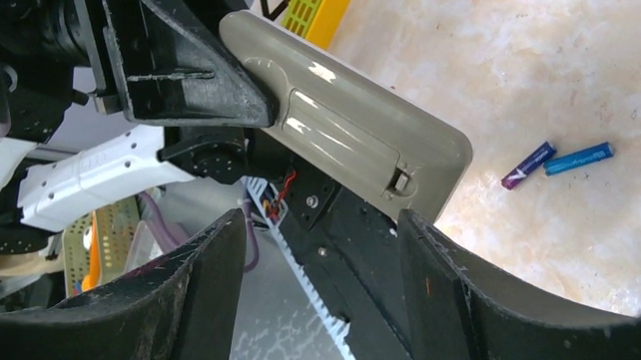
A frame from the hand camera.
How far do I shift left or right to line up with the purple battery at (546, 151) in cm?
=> right by 15.2
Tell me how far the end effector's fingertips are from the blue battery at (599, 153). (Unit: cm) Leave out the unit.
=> 21.4
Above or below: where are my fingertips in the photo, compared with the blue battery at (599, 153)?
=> below
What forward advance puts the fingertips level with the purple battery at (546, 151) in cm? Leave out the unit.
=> 11.5
